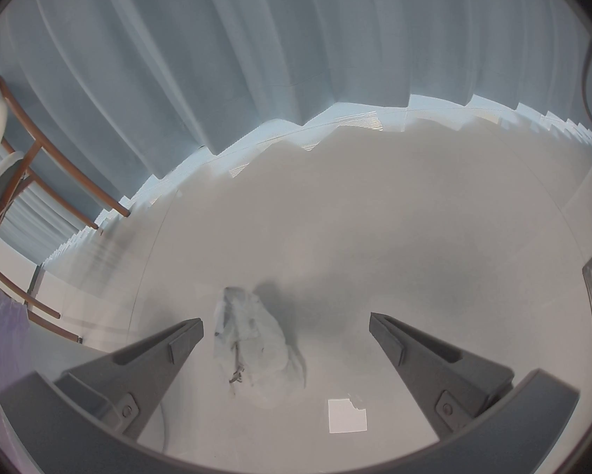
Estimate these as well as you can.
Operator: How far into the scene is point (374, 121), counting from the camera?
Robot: Estimated at 36.5 centimeters.
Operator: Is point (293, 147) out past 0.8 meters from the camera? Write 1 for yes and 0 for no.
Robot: 0
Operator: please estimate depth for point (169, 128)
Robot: Close to 36.7 centimeters.
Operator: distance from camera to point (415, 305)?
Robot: 16.5 centimeters, roughly.
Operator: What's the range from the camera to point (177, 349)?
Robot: Somewhere near 6.2 centimeters.
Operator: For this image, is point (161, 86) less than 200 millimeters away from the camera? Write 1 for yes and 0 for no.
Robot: 0
